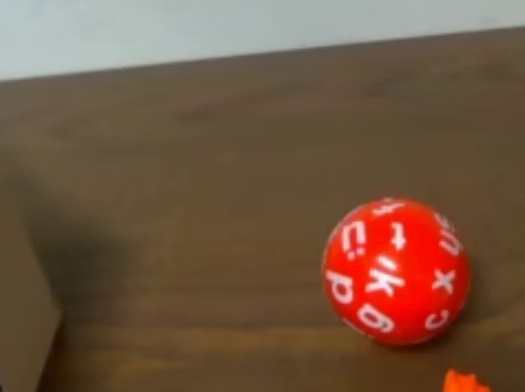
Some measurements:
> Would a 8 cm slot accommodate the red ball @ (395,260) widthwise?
yes
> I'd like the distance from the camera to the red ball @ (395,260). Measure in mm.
Close to 284 mm.
